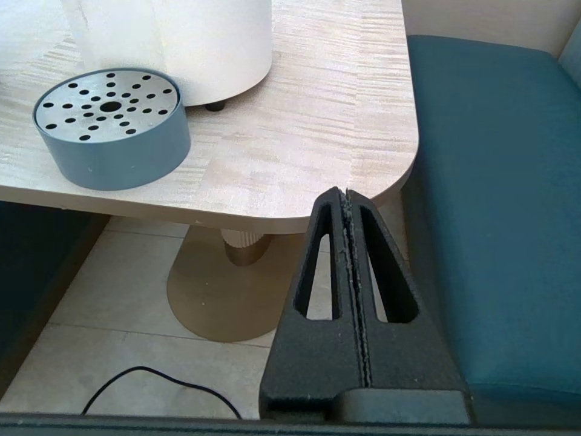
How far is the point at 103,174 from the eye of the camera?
324mm

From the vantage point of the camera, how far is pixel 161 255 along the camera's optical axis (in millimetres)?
1204

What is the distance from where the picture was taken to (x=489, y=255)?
67.7 centimetres

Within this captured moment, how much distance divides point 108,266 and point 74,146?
962 millimetres

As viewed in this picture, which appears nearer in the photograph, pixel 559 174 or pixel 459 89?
pixel 559 174

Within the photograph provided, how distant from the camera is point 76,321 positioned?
105.4cm

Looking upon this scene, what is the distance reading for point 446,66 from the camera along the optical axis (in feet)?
3.778

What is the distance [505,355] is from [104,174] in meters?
0.575

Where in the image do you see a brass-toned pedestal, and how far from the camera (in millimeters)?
(213, 290), 1128 millimeters

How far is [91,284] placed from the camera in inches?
44.41

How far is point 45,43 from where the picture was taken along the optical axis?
1.728ft

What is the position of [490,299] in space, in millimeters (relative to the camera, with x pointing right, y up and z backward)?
(325, -132, -616)

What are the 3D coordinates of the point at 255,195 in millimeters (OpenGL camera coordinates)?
(-30, 19, -337)

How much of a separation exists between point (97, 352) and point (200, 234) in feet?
1.449

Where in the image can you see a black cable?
(175, 380)

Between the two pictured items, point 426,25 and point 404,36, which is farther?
point 426,25

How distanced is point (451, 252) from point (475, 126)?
416 mm

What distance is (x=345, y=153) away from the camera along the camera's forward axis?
0.377 m
